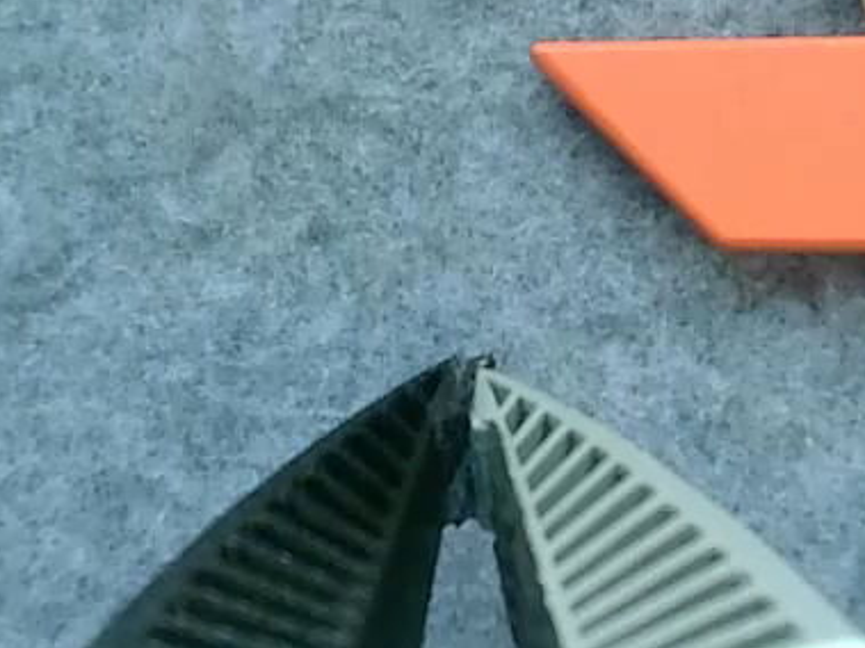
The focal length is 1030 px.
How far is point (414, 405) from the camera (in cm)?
11.8
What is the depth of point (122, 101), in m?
0.14
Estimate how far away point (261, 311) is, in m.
0.14
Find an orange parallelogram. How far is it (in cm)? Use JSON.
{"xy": [838, 147], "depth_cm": 12.0}
